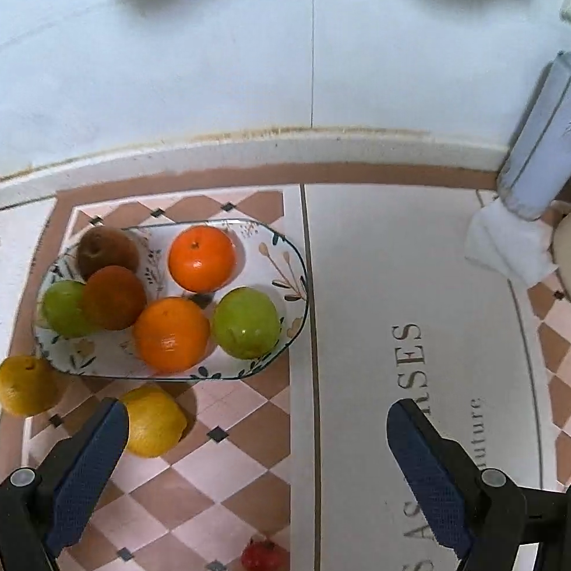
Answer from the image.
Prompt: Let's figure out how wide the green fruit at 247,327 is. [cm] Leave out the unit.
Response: 5.5

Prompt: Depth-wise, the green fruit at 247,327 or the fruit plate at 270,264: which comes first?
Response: green fruit

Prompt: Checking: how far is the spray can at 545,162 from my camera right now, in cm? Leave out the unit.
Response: 27.5

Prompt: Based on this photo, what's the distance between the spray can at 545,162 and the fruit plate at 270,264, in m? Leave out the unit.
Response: 0.330

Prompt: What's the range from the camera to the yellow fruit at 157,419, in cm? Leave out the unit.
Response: 25.4

